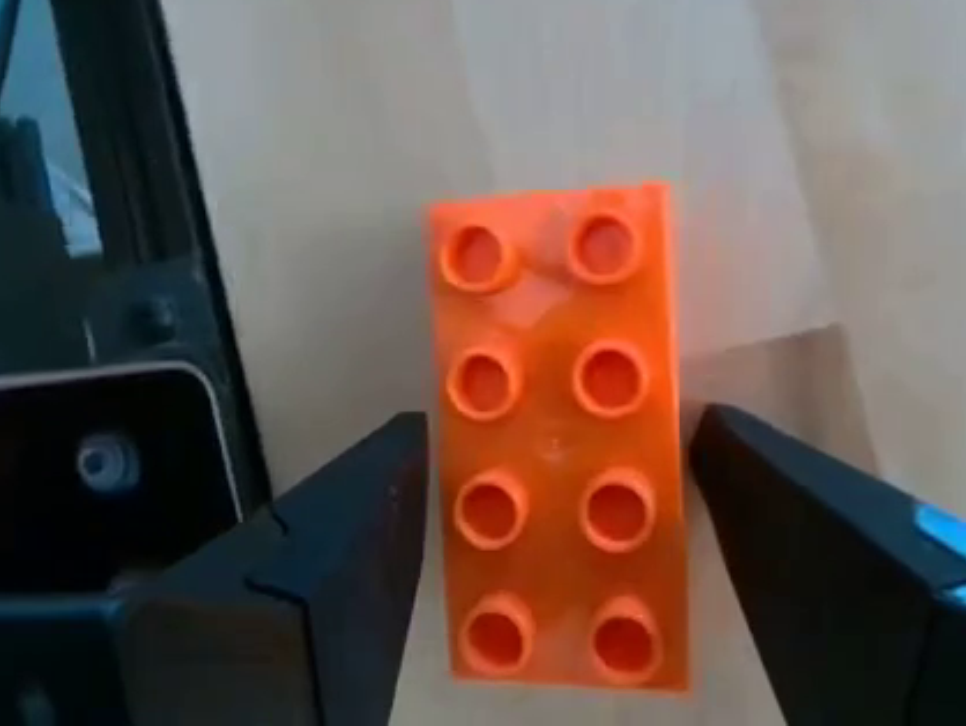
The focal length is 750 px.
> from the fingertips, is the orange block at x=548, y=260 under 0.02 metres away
No.
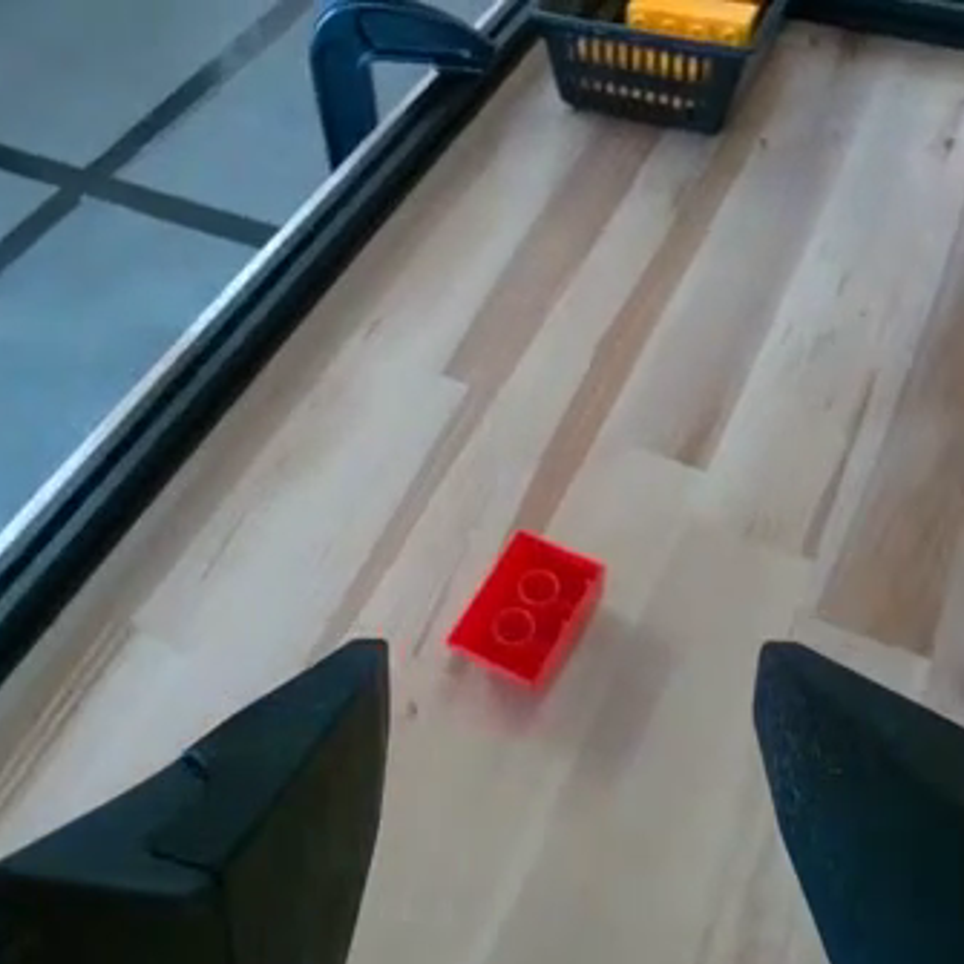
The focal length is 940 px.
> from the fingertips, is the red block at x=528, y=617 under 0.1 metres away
No.
